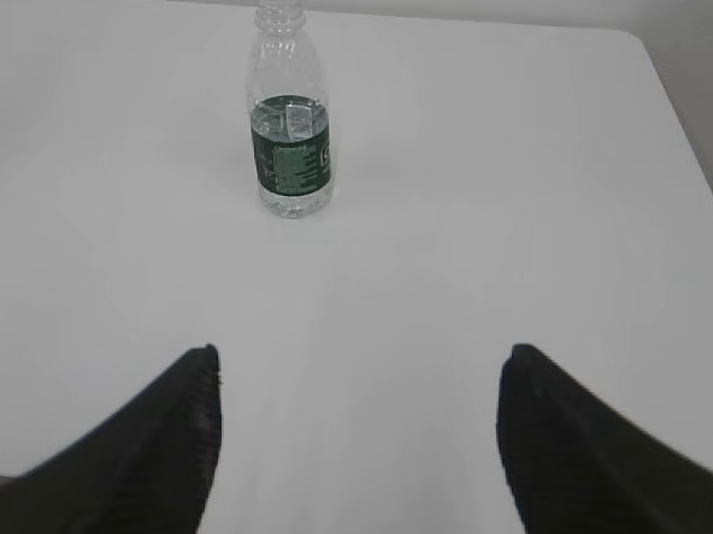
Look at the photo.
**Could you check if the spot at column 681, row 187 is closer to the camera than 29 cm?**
No.

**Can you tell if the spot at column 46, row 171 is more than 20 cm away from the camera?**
Yes.

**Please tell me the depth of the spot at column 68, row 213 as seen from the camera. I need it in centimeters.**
Around 46.6 cm.

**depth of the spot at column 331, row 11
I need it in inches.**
Around 27.8 in.

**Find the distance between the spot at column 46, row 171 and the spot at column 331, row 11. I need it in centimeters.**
My estimate is 38.6 cm.

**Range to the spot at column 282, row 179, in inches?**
Depth: 17.3 in.

